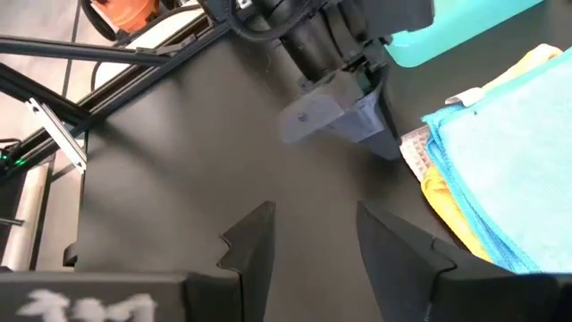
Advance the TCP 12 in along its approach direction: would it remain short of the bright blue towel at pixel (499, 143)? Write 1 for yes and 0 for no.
0
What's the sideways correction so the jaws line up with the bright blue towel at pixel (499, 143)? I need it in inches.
Looks like 6.3 in to the right.
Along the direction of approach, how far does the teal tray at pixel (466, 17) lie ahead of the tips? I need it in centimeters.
Something like 24.6 cm.
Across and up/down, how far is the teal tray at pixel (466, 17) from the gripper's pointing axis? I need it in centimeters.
It's 18.1 cm to the right and 9.4 cm up.
